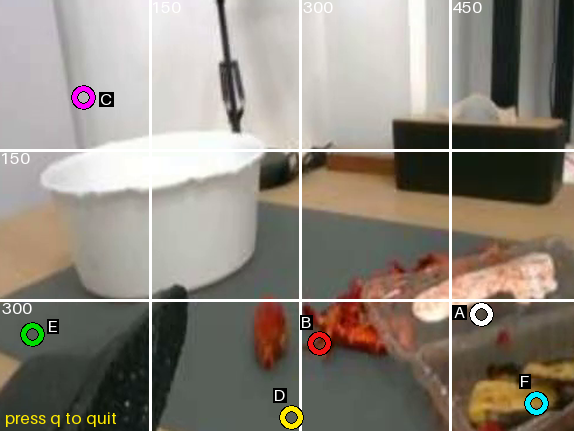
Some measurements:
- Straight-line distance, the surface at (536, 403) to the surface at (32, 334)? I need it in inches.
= 17.6
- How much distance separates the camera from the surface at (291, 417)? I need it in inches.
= 15.6
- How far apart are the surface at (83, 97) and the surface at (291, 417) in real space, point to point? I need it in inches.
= 47.7
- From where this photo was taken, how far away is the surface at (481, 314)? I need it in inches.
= 16.9
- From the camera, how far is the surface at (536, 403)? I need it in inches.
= 13.4
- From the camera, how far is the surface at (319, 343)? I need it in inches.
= 18.8
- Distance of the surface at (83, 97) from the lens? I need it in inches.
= 57.6
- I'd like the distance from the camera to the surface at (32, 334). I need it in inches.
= 21.8
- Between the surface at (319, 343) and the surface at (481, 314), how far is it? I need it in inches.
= 5.4
